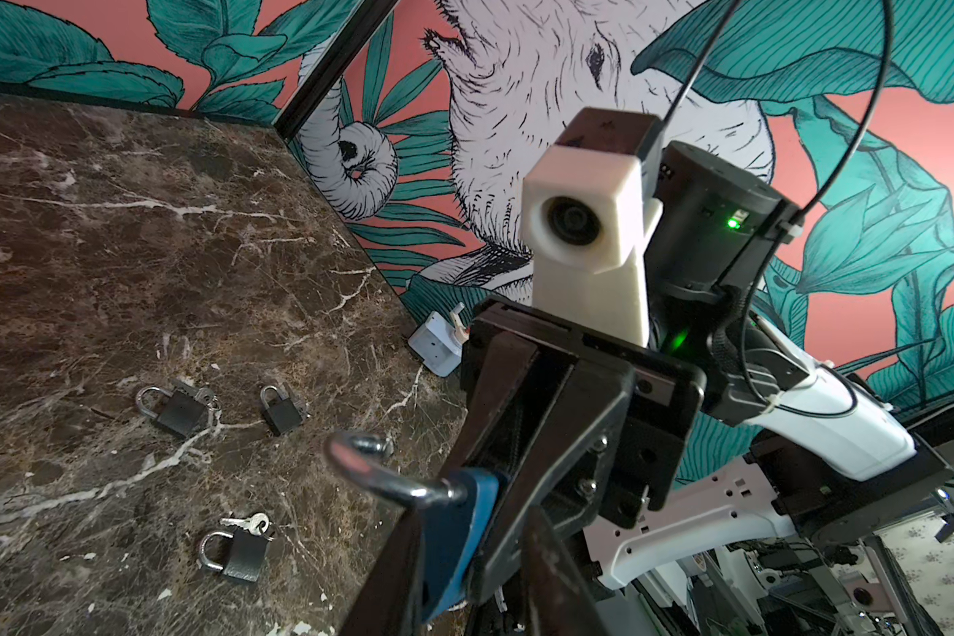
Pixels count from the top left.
which way should the small silver key move sideways to be horizontally centered in the image? one word please.
right

Does the padlock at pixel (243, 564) need to be pushed right or left to be horizontally centred in the photo?
right

